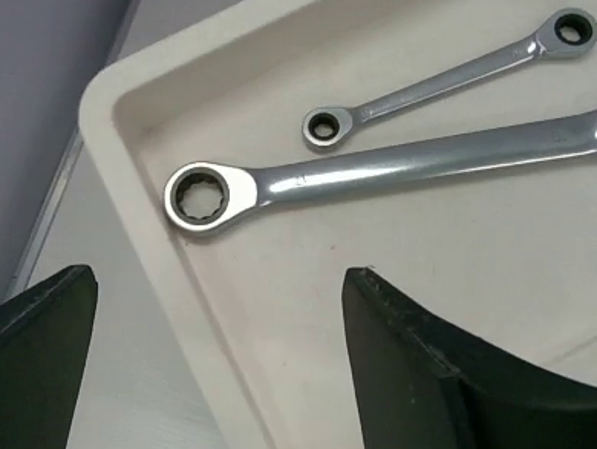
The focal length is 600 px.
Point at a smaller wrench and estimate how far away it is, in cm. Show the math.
Pixel: (570, 32)
Edge pixels: (303, 133), (595, 23)
Size in the image = sqrt((595 - 303)^2 + (133 - 23)^2) = 312 px
Physical size: about 13.7 cm
Depth = focal length * physical size / size in the image = 600 * 13.7 / 312 = 26.3 cm
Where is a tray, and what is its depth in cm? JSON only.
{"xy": [583, 265], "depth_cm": 23.7}
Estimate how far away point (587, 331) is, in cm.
23.0
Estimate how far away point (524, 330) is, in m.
0.233
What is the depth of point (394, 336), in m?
0.099
